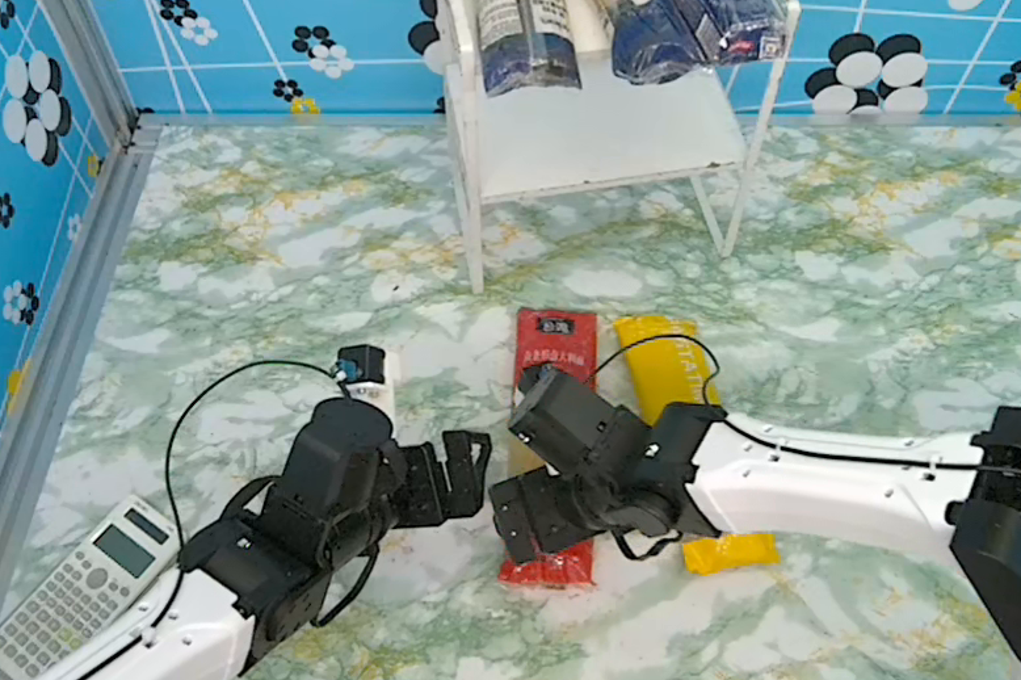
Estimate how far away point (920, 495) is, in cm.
50.3
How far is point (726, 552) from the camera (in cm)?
84.9
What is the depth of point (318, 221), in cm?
113.5
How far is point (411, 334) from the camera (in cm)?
103.4
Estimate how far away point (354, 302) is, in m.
1.061
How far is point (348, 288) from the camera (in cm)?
107.0
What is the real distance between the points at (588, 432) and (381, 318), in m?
0.414
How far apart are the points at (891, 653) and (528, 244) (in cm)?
53.6
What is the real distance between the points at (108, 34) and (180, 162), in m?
0.173
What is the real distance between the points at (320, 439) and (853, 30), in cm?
83.4
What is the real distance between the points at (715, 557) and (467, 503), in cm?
24.5
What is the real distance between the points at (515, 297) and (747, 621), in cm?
39.8
